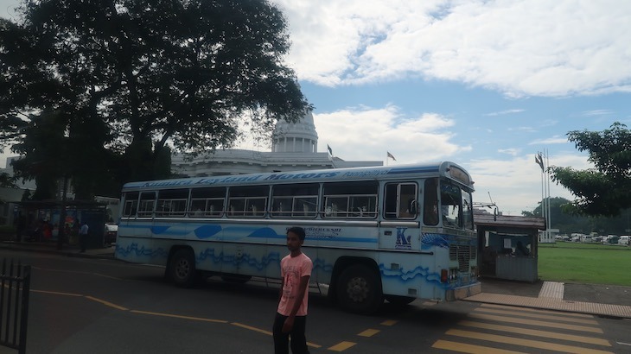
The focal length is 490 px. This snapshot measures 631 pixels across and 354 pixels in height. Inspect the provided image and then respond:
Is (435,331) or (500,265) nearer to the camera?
(435,331)

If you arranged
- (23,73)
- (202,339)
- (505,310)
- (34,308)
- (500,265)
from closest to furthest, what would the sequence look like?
(202,339)
(34,308)
(505,310)
(500,265)
(23,73)

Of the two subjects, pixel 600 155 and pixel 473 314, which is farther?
pixel 600 155

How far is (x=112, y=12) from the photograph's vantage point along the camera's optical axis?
877 inches

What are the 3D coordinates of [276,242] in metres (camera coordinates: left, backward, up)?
(0.92, -11.38, -1.52)

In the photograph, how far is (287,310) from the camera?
489 centimetres

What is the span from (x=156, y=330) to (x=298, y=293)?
4.26 metres

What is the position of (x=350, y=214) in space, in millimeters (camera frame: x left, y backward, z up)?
(-738, -10281, -793)

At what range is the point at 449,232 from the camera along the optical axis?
9.30 meters

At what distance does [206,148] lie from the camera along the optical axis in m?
28.8

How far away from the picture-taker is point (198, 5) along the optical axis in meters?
22.5

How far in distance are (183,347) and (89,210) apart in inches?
870

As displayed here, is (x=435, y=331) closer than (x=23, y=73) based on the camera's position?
Yes

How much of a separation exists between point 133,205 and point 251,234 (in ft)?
17.6

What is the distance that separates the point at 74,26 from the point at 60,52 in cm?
145

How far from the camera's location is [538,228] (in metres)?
17.0

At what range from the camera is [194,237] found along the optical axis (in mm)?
13281

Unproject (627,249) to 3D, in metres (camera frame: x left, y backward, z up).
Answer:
(-38.09, -59.47, -8.80)

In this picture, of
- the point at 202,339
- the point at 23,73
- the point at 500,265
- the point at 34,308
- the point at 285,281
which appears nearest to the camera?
the point at 285,281

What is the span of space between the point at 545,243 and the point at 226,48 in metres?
61.6

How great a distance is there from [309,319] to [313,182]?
10.1 ft

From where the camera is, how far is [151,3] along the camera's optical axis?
859 inches

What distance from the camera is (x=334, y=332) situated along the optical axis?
8.20 meters
